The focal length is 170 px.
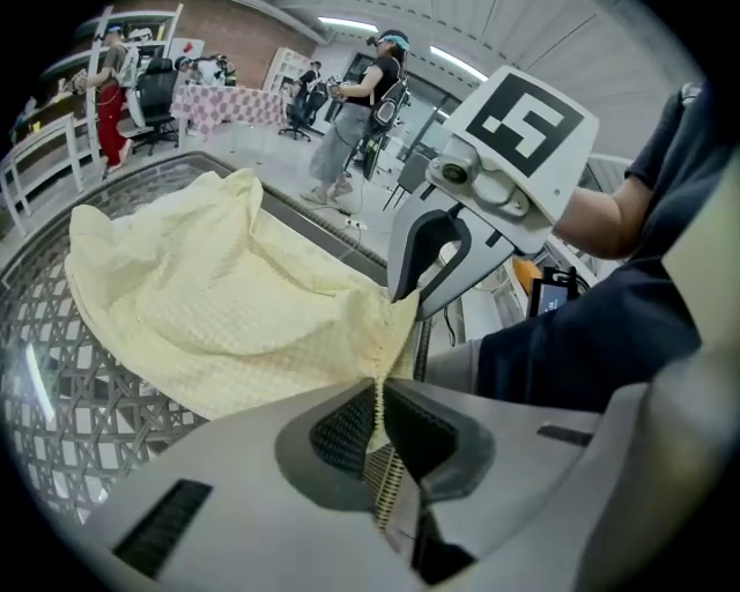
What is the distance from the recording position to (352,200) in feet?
6.188

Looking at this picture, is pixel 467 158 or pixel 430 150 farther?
pixel 430 150

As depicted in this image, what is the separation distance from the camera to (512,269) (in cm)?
102.5

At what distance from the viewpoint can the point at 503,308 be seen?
1.697 meters

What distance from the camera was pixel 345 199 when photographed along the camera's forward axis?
1826 millimetres

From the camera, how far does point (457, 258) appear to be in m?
0.123

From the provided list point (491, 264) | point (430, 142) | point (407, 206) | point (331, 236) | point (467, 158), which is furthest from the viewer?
point (430, 142)

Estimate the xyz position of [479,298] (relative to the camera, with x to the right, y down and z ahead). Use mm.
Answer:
(1083, 29, 1610)

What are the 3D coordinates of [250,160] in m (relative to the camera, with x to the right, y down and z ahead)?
(-1.408, -1.574, 1.467)

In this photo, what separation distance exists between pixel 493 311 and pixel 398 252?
1.940m

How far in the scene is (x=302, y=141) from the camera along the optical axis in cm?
262.5

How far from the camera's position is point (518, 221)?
3.70 inches

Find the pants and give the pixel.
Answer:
(231,300)

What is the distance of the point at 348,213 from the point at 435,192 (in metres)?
1.738

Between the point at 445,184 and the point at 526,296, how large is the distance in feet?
3.904

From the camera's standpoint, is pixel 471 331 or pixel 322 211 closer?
pixel 471 331

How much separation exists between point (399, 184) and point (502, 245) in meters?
2.120

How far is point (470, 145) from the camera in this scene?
0.083 metres
